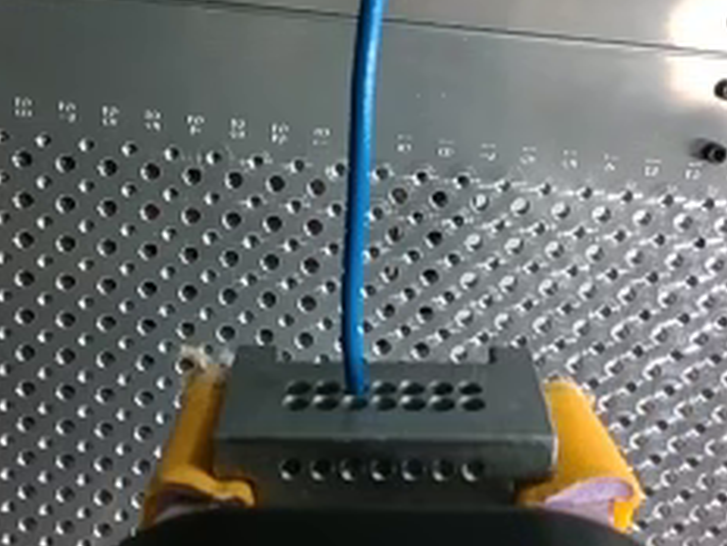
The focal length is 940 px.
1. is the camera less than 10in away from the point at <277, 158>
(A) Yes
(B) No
(B) No
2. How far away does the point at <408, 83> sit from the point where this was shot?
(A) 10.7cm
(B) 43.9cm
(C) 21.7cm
(B) 43.9cm
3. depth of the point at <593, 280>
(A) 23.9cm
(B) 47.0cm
(B) 47.0cm
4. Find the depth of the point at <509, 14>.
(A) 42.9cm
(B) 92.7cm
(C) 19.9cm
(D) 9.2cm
(A) 42.9cm
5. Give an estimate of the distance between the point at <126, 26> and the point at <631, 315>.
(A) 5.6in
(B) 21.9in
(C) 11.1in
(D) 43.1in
(C) 11.1in
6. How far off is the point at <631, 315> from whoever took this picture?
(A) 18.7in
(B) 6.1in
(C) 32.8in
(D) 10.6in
(A) 18.7in
